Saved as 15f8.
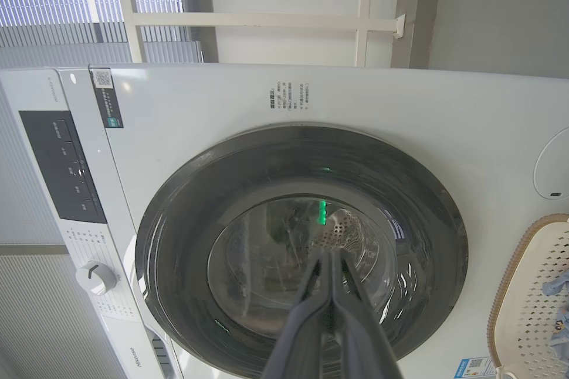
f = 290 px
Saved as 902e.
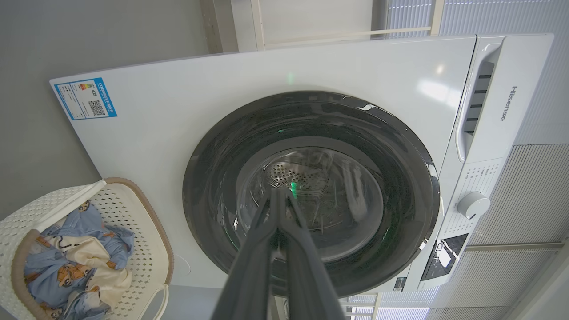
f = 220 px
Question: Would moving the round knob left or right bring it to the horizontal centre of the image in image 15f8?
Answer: right

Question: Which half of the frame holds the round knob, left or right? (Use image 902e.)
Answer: right

